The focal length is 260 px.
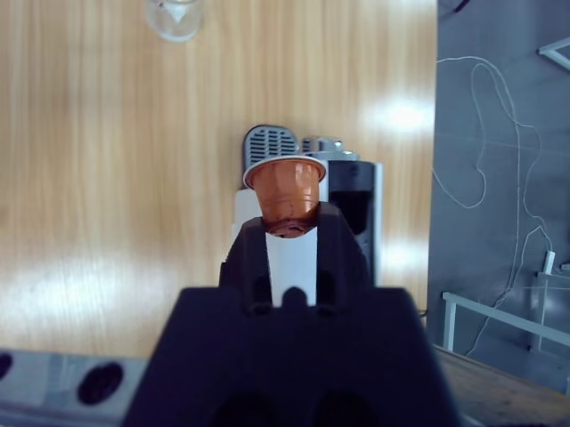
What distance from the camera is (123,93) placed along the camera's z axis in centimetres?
32.1

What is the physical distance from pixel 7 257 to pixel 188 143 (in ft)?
0.800

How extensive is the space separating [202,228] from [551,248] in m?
3.190

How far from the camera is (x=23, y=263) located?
0.295 m

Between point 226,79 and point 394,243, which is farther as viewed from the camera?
point 394,243

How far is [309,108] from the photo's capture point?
427mm

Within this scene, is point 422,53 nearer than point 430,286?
Yes

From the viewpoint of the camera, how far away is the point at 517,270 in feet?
7.048

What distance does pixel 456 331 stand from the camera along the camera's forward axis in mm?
1881

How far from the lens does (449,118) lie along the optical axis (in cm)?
162.5

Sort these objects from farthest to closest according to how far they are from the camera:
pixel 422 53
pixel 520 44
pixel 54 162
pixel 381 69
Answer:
pixel 520 44, pixel 422 53, pixel 381 69, pixel 54 162

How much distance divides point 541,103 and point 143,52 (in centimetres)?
288.5

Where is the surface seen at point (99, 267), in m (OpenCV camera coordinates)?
(-0.240, 0.052, 0.327)

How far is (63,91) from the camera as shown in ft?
0.972

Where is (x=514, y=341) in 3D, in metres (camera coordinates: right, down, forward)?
(1.927, 1.005, 2.255)

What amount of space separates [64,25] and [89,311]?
1.117 feet

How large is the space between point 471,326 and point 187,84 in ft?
7.790

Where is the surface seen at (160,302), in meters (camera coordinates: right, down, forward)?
(-0.180, 0.104, 0.360)

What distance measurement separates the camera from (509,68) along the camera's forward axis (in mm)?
1840

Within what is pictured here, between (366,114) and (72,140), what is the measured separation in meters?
0.437

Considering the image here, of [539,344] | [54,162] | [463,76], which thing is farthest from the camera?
[539,344]

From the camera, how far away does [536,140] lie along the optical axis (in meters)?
2.078
